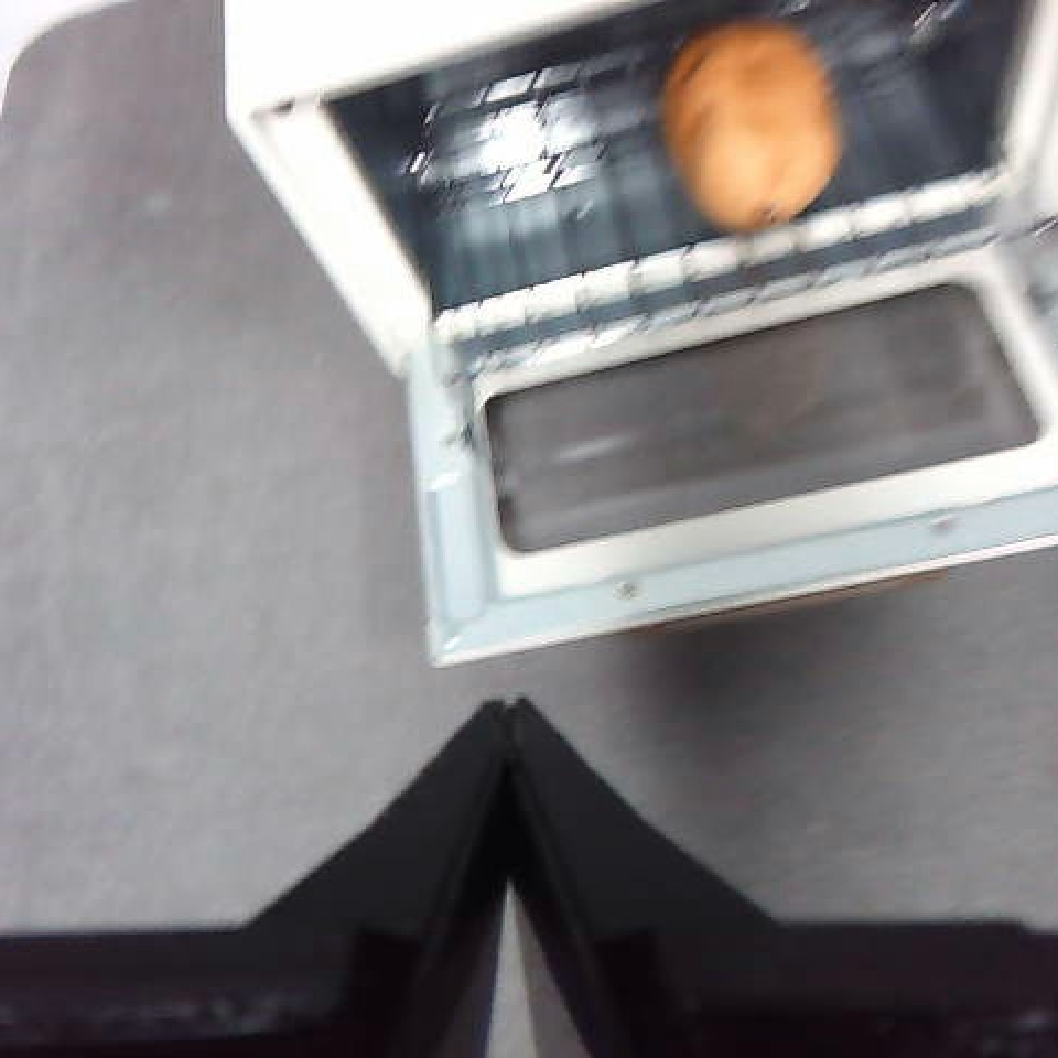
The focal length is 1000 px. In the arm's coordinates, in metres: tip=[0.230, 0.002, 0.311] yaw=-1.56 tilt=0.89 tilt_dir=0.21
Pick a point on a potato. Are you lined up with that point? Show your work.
Potato: pixel (750, 126)
Where the gripper would land if it went straight down: (701, 985)
Error right in the picture ≈ 0.057 m
Error up in the picture ≈ 0.284 m
Picture right, in the arm's axes = (cos(yaw), sin(yaw)) = (cos(-1.56), sin(-1.56)) = (0.011, -1.000)
Picture up, in the arm's axes = (-sin(yaw), cos(yaw)) = (1.000, 0.011)
Move = error right · picture right + error up · picture up = 0.057 · (0.011, -1.000) + 0.284 · (1.000, 0.011) = (0.285, -0.054) m
Target = tip + move = (0.230, 0.002) + (0.285, -0.054) = (0.515, -0.052) m
Length of the move = √(0.285² + (-0.054)²) = 0.290 m
Lined up (within 0.02 m)? 0.290 ≥ 0.02, so no
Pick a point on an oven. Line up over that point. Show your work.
Oven: pixel (677, 417)
Where the gripper would land if it went straight down: (701, 985)
Error right in the picture ≈ 0.015 m (measured parallel to the ground, though from here the point appears left of the landing spot)
Error up in the picture ≈ 0.248 m
Picture right, in the arm's axes = (cos(yaw), sin(yaw)) = (cos(-1.56), sin(-1.56)) = (0.011, -1.000)
Picture up, in the arm's axes = (-sin(yaw), cos(yaw)) = (1.000, 0.011)
Move = error right · picture right + error up · picture up = 0.015 · (0.011, -1.000) + 0.248 · (1.000, 0.011) = (0.248, -0.012) m
Target = tip + move = (0.230, 0.002) + (0.248, -0.012) = (0.478, -0.010) m
Length of the move = √(0.248² + (-0.012)²) = 0.248 m
Already lined up (within 0.02 m)? 0.248 ≥ 0.02, so no
